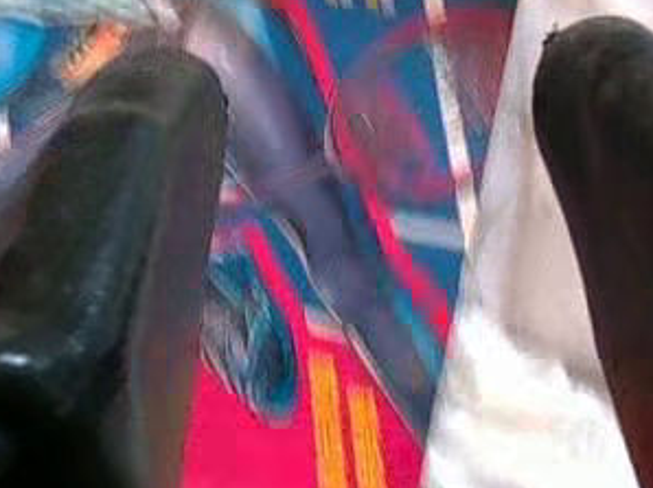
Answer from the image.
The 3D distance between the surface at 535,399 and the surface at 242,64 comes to 10cm.
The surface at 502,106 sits 21cm from the camera.
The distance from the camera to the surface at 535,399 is 19cm.
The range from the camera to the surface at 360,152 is 20cm.
